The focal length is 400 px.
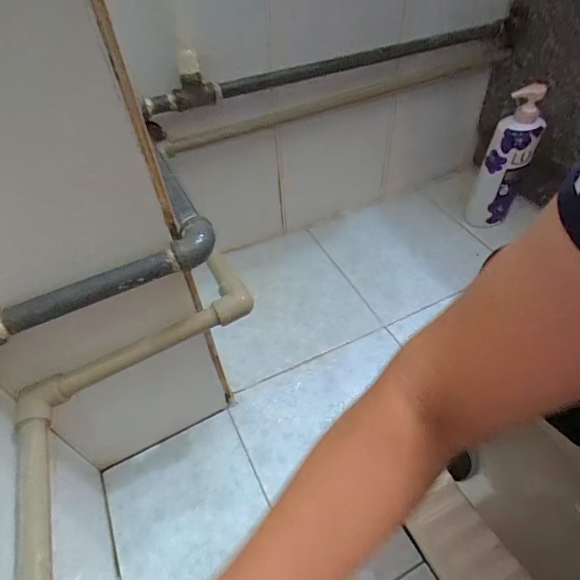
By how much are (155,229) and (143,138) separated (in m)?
0.080

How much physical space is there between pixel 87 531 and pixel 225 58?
636mm

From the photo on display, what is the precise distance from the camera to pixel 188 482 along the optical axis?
0.521 m

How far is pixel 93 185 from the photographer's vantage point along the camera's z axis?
30.6 cm

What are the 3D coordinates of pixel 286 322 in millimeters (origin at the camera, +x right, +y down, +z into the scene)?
(-6, 57, 699)

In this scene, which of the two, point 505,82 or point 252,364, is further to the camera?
point 505,82

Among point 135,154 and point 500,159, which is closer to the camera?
point 135,154

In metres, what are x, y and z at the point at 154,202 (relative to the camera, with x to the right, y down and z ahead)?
(-0.112, -0.072, 0.328)

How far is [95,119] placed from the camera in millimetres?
279

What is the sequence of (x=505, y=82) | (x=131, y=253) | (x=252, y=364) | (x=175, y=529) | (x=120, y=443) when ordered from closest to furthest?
(x=131, y=253), (x=175, y=529), (x=120, y=443), (x=252, y=364), (x=505, y=82)

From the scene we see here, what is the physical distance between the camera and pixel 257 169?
2.466ft

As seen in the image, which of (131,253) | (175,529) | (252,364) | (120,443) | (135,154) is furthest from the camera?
(252,364)

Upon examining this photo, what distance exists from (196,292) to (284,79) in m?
0.384

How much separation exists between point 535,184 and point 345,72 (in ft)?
1.468

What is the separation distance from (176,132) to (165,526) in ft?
1.786

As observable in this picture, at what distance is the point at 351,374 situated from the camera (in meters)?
0.627

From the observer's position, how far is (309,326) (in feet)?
2.264

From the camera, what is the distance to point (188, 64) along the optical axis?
1.715 ft

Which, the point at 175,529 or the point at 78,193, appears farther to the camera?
the point at 175,529

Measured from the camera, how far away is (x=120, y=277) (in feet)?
1.057

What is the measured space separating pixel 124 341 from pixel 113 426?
208 millimetres

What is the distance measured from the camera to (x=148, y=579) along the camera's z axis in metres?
0.444

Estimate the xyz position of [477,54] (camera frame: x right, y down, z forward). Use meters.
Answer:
(0.361, -0.453, 0.760)
